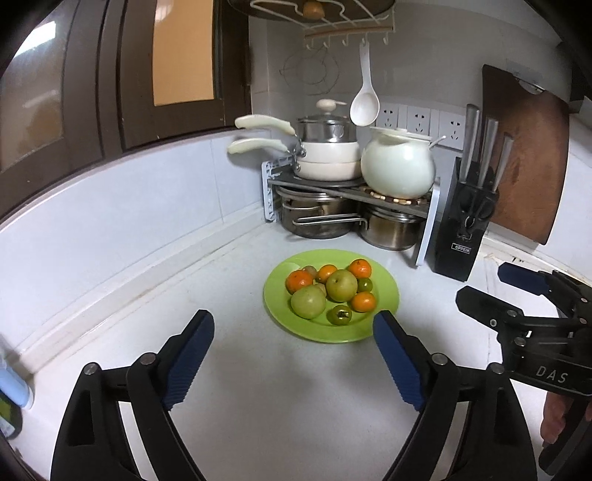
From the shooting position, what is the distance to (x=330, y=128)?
0.435 meters

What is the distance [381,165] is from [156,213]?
0.427 m

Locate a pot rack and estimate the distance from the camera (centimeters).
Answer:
[348, 192], 43.8 centimeters

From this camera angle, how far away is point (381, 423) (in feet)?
0.610

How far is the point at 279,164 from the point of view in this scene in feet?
1.827

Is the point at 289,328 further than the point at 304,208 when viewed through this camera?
No

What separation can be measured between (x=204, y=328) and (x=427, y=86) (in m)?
0.635

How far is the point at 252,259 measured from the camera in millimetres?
475

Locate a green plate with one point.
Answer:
[276,311]

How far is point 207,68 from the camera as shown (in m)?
0.396

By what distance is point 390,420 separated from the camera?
187 millimetres

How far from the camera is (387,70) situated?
0.407m

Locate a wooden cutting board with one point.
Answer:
(525, 155)

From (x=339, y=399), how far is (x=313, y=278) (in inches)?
8.34

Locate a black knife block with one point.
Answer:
(463, 229)

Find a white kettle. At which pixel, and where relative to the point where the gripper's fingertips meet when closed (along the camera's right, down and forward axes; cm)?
(398, 170), offset (18.5, -17.4, 22.3)

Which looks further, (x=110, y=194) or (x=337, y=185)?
(x=337, y=185)

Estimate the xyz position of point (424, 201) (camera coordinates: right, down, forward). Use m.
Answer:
(0.261, -0.096, 0.393)

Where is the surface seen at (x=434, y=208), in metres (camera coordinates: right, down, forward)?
(0.245, -0.071, 0.336)

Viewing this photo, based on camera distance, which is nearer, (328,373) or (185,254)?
(328,373)

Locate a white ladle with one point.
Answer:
[365, 106]

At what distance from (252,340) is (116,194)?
0.331 meters

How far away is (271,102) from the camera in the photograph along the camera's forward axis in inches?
19.75
